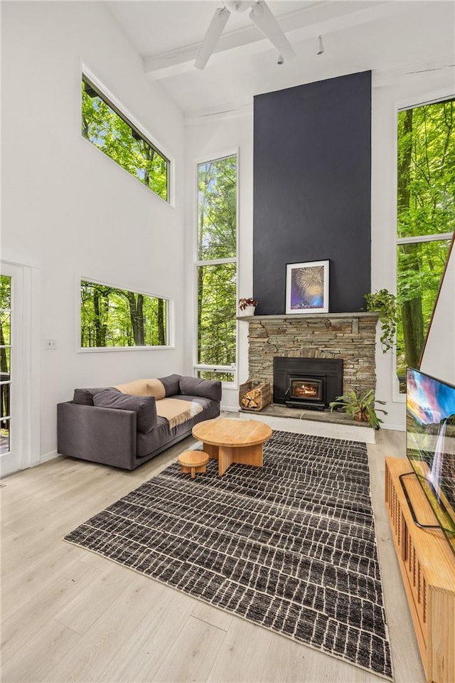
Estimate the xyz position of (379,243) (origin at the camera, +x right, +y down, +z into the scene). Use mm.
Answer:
(2096, -1350, 4473)

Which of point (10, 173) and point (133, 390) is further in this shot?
point (133, 390)

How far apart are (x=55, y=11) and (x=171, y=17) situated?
139 cm

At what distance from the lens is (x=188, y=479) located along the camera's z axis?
2680mm

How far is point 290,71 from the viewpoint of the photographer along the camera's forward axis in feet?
15.1

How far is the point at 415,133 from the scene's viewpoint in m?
4.43

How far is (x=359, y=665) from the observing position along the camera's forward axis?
1.20 meters

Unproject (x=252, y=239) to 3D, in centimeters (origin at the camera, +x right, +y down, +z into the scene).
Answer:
(41, -164, 520)

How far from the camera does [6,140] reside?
2.74m

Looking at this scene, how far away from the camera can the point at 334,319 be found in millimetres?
4582

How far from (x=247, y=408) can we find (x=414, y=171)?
3.98 m

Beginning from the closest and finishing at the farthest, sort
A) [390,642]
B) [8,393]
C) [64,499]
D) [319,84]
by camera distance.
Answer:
1. [390,642]
2. [64,499]
3. [8,393]
4. [319,84]

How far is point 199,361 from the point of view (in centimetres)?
570

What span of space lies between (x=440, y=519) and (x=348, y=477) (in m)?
1.52

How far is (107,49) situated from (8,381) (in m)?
4.05

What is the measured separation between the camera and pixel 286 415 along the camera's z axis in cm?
435

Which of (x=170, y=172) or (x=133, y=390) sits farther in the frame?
(x=170, y=172)

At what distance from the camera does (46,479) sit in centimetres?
269

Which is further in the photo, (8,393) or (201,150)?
(201,150)

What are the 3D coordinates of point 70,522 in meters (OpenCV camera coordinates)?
(-1.01, 1.16, 2.08)

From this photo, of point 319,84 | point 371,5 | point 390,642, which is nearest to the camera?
point 390,642

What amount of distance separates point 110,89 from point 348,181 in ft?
10.9

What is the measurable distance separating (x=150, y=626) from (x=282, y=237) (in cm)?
471
